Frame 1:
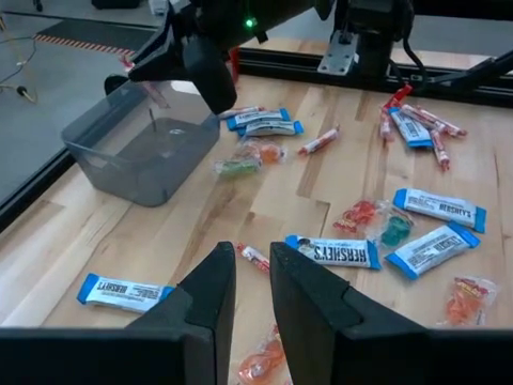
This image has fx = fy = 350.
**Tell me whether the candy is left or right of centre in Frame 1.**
right

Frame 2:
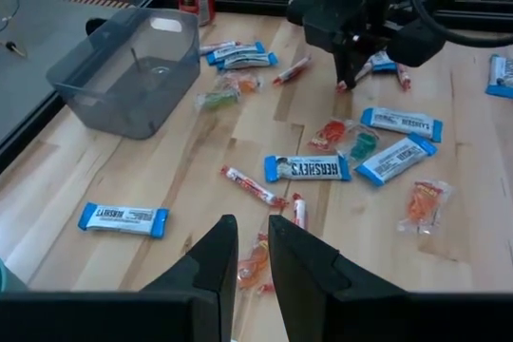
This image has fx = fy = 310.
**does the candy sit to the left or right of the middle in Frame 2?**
left

